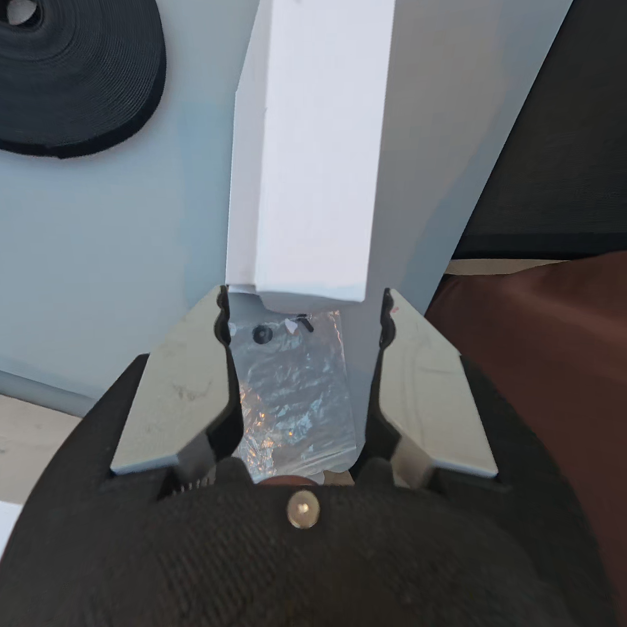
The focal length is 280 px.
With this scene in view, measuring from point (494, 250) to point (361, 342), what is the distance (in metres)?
0.198

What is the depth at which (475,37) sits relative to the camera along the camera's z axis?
0.341 m

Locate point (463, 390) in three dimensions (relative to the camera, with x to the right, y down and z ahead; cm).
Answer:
(4.1, 2.1, 7.8)

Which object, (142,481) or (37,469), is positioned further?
(37,469)

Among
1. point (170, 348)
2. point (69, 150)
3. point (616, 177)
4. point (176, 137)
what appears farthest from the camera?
point (616, 177)

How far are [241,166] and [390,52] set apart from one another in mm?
261

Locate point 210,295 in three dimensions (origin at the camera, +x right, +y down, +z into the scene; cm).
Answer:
(-4.4, -0.8, 11.8)

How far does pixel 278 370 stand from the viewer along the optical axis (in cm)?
29.7

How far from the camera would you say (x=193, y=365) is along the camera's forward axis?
8.4 centimetres

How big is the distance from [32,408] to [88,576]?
0.891 ft

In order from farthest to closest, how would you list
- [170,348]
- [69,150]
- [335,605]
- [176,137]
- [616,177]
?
[616,177] → [176,137] → [69,150] → [170,348] → [335,605]

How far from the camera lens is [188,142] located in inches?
9.73

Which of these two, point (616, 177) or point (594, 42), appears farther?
point (594, 42)

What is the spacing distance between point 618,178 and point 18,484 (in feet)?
1.806

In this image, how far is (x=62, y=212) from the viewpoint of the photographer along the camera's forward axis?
0.725 feet

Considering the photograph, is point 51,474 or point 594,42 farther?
point 594,42

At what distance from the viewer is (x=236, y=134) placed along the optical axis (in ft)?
0.755

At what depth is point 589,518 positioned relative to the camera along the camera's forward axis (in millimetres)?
167

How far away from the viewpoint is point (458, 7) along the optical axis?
329mm

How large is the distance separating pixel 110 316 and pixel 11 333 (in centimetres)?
6.9

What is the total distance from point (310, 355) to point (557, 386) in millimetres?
207

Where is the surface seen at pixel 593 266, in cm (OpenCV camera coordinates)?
(25.4, -4.3, 26.3)

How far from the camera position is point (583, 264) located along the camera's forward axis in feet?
0.894
